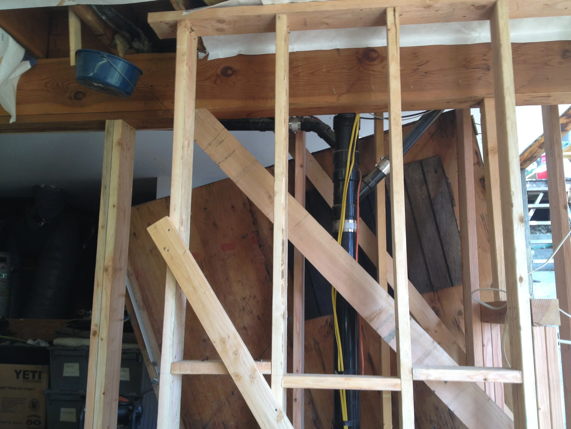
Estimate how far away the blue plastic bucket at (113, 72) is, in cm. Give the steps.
Endpoints: (75, 55), (142, 73)
Physical size ≈ 25.9 cm
Size in pixels = √((142 - 75)² + (73 - 55)²) = 69 px
Focal length ≈ 410 px
Depth = focal length × physical size / size in pixels = 410 × 25.9 / 69 = 153.9 cm
